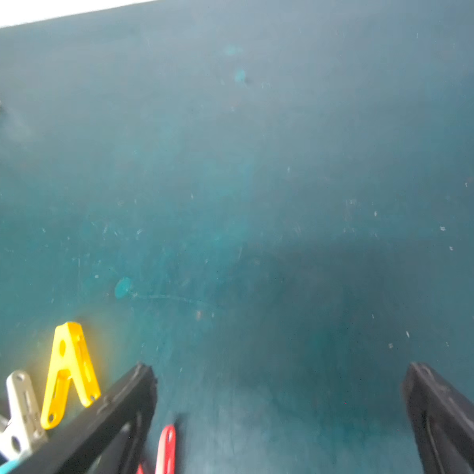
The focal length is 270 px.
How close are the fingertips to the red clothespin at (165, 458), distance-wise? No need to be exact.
Around 0.11 meters to the red clothespin at (165, 458).
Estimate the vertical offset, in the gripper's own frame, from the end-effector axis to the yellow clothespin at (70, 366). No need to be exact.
You'd move 0.06 meters down.
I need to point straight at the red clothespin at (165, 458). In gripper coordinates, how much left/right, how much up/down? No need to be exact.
It's 0.07 meters left and 0.09 meters down.
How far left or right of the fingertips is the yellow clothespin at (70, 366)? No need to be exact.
Maybe 0.13 meters left.
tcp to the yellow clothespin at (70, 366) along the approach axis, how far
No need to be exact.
Still 0.05 meters.
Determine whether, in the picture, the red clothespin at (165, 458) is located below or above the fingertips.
In the picture, the red clothespin at (165, 458) is below the fingertips.
